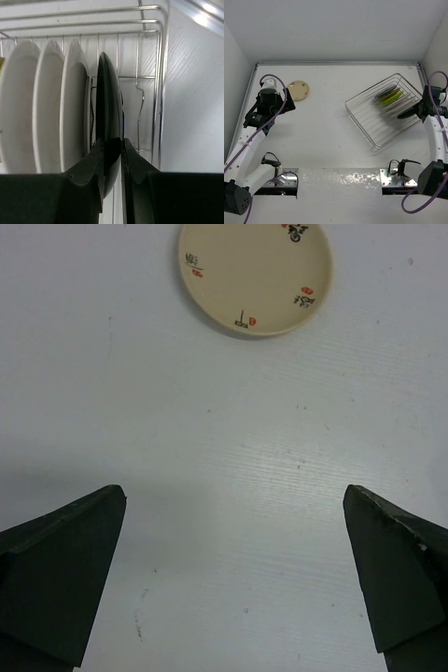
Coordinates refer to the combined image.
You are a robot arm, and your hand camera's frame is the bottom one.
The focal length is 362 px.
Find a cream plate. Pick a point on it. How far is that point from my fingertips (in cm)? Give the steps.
Where the fingertips would meet: pixel (230, 493), depth: about 14.9 cm
Cream plate: pixel (255, 275), depth: about 34.8 cm
Ahead = object depth - fingertip depth = 34.8 - 14.9 = 19.9 cm
Right of the fingertips: about 1.6 cm
Down from the fingertips: about -18.9 cm
Straight-line distance = sqrt(ahead^2 + right^2 + down^2) = sqrt(19.9^2 + 1.6^2 + (-18.9)^2) = 27.5 cm
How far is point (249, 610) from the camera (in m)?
0.33
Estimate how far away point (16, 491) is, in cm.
29.9
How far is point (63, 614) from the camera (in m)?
0.10
